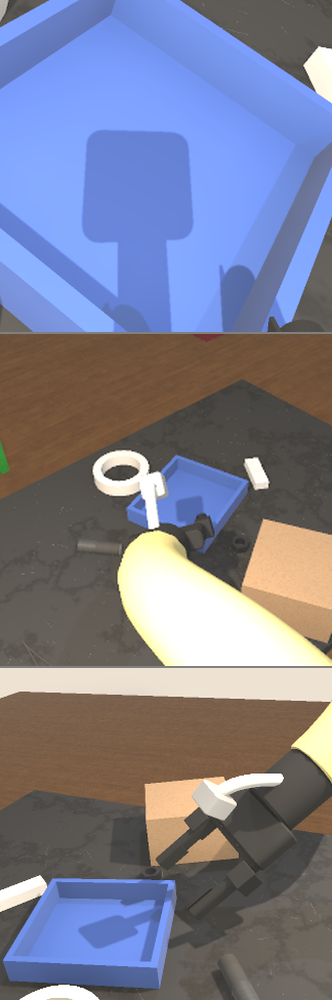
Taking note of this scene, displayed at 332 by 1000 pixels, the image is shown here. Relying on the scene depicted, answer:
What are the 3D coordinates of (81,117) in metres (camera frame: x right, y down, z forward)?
(-0.039, -0.022, 0.208)

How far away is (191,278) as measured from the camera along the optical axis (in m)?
0.182

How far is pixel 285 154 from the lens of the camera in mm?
246

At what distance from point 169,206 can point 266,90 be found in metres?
0.087

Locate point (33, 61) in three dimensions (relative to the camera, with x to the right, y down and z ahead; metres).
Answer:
(-0.062, -0.049, 0.211)

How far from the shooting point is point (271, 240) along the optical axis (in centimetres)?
20.9

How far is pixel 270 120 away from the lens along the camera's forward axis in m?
0.252

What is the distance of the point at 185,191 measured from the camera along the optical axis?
0.676 ft

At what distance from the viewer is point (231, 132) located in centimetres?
24.0

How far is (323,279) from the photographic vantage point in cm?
21.1

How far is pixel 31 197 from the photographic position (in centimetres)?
17.5

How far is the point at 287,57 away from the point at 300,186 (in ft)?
0.354

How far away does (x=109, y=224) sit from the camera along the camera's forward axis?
0.596ft

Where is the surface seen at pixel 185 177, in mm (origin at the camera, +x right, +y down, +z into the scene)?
(9, 5, 211)
